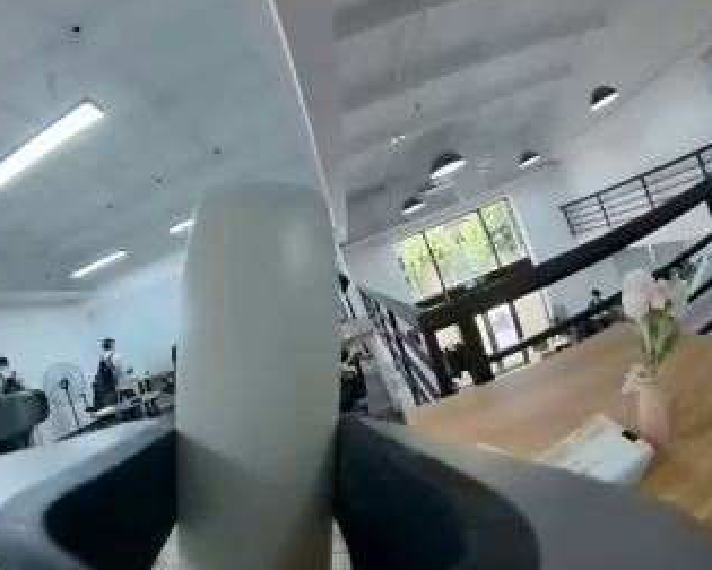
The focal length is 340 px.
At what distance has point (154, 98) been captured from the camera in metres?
2.86

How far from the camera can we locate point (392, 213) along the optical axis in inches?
292.71

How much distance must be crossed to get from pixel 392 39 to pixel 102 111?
11.088 ft

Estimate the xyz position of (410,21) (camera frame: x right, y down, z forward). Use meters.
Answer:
(0.781, -2.956, 3.386)

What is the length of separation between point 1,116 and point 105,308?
16.301 feet

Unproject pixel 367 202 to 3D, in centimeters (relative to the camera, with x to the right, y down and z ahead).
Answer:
(28.3, -179.3, 747.3)

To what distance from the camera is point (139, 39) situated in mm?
2092

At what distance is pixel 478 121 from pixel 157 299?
7460 millimetres

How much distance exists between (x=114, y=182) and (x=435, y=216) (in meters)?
6.45

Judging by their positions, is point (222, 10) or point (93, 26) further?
point (222, 10)

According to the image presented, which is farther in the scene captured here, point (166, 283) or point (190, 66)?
point (166, 283)

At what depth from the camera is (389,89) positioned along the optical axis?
4.69 m

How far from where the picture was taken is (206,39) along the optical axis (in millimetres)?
2495

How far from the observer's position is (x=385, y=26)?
3.28 meters

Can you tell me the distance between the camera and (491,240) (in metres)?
7.82

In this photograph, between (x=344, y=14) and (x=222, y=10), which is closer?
(x=222, y=10)

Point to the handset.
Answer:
(256, 360)

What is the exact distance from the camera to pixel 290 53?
1.21 metres
